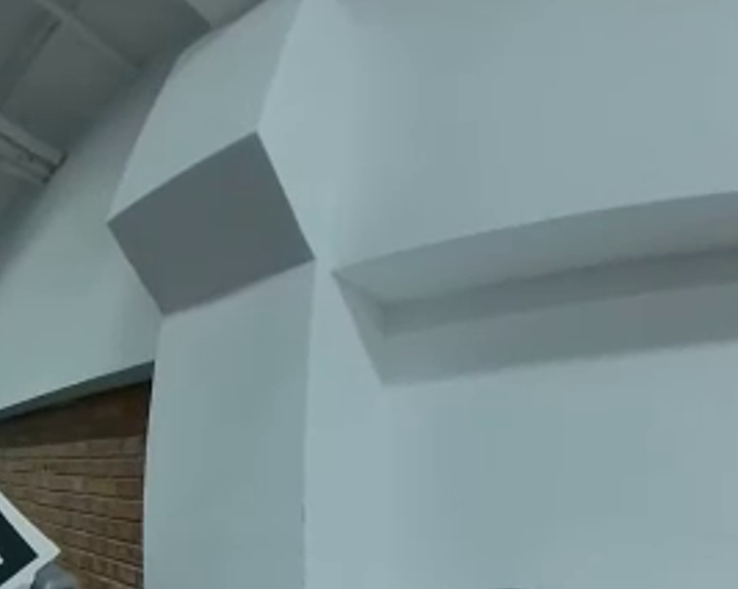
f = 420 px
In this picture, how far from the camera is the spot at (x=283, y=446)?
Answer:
Roughly 565 mm.
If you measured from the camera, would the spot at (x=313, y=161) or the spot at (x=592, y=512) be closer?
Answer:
The spot at (x=592, y=512).
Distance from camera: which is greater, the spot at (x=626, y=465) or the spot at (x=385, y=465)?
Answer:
The spot at (x=385, y=465).
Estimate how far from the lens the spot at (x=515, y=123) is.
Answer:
Roughly 608 mm.
